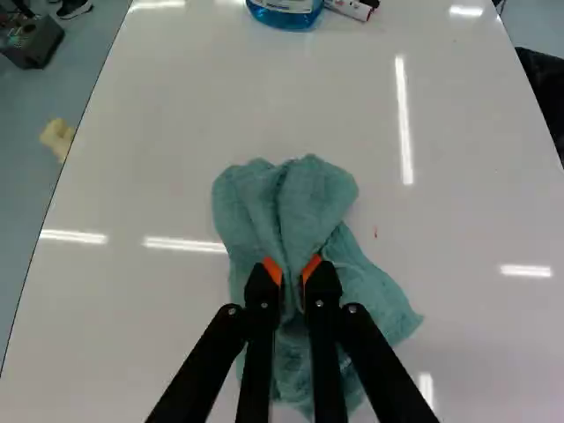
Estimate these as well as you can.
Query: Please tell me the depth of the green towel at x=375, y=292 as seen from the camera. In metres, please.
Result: ~0.195 meters
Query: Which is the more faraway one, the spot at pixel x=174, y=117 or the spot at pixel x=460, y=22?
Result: The spot at pixel x=460, y=22
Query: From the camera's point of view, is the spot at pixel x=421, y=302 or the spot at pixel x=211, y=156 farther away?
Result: The spot at pixel x=211, y=156
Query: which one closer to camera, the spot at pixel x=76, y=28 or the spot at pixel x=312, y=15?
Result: The spot at pixel x=312, y=15
